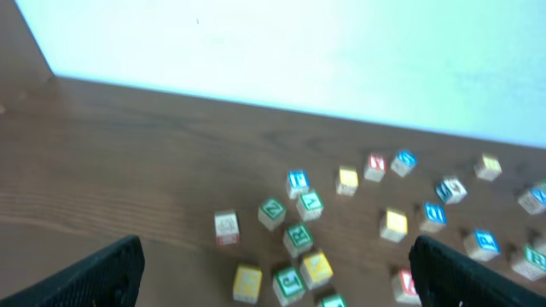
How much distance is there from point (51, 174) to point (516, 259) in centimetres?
73.8

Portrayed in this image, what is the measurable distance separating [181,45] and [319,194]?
1.284 ft

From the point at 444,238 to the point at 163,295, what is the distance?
1.392 ft

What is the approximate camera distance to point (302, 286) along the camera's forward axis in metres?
0.339

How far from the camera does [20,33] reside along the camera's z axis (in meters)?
0.532

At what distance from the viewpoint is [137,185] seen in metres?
0.445

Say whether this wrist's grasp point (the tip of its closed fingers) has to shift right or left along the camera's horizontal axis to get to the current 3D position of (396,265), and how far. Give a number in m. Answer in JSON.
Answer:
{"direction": "right", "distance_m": 0.178}

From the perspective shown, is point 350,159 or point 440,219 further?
point 350,159

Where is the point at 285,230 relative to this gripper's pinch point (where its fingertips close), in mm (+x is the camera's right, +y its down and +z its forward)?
(16, 83, 326)

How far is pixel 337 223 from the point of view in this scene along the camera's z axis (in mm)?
439

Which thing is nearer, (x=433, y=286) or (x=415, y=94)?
(x=433, y=286)

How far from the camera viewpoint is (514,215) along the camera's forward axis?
49.3cm

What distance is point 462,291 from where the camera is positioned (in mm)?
67

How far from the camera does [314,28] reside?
1.636 ft

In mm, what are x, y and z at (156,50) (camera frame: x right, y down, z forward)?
(-240, -209, 558)

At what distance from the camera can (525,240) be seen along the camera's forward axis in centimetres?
45.9

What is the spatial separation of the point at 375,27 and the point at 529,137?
0.469m

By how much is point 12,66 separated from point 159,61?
270 mm

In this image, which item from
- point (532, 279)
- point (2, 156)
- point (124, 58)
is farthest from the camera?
point (124, 58)

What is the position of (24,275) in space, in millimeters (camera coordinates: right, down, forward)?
(-309, 150, 339)

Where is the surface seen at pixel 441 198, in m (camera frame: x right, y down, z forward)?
(0.299, 0.080, 0.494)

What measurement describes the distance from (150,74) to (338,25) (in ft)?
1.315

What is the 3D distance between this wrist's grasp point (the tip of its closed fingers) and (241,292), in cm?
26.9

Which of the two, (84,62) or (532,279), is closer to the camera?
(532,279)

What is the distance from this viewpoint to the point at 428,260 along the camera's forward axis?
3.24 inches

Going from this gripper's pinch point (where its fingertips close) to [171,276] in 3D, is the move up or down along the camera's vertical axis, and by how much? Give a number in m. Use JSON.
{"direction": "down", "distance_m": 0.126}

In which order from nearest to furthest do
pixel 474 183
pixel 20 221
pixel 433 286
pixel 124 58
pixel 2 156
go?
pixel 433 286, pixel 20 221, pixel 2 156, pixel 474 183, pixel 124 58
